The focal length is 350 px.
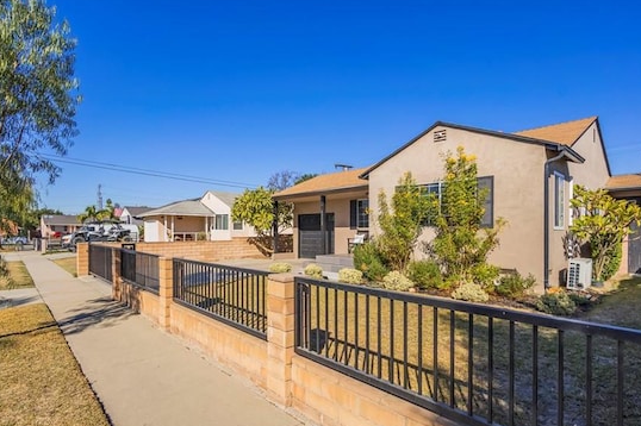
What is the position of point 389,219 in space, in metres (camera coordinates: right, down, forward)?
(2.03, 0.21, 10.53)

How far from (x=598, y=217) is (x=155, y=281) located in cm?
1095

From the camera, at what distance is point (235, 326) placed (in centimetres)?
433

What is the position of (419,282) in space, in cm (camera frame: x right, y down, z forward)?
(255, 180, 905)

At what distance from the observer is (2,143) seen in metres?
4.78

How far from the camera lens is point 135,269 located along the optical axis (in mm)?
7622

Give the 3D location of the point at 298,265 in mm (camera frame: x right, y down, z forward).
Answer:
(-955, 2261, 14790)

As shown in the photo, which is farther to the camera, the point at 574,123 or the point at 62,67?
the point at 574,123

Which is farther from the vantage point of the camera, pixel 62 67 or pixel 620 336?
pixel 62 67

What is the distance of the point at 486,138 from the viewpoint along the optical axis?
9.32 metres

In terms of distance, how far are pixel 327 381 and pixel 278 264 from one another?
888 cm

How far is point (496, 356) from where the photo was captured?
14.5 ft

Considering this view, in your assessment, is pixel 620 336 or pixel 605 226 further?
pixel 605 226

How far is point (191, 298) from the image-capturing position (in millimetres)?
5525

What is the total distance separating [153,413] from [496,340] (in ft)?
14.6

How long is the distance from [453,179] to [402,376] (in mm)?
6911

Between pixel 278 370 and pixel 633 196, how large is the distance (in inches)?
610

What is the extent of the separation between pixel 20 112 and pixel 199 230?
78.4 feet

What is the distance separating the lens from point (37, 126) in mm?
5042

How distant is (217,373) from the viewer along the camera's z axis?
424cm

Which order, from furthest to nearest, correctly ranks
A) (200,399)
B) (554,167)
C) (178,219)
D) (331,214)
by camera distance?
1. (178,219)
2. (331,214)
3. (554,167)
4. (200,399)

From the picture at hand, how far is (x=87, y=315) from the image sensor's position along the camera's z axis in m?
7.09

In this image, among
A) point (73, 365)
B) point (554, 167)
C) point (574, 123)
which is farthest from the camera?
point (574, 123)
